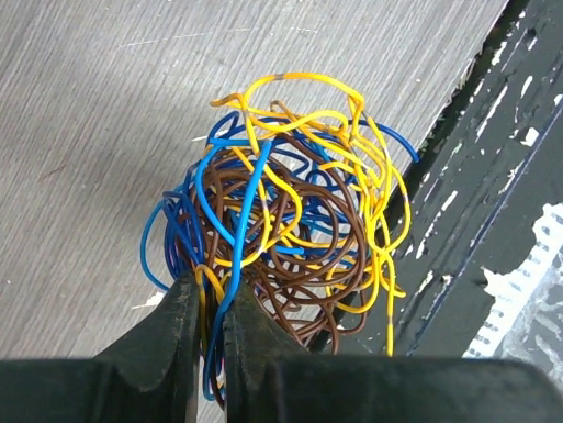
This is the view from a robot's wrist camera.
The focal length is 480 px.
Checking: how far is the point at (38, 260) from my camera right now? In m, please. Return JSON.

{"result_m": 0.247}

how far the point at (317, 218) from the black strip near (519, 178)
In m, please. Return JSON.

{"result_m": 0.222}

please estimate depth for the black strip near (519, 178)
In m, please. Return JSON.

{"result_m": 0.339}

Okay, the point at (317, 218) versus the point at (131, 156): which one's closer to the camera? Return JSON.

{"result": "point at (317, 218)"}

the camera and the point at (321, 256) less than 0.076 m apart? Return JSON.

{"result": false}

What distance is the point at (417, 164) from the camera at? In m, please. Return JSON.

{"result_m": 0.316}

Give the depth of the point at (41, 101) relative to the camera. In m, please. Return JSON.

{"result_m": 0.231}

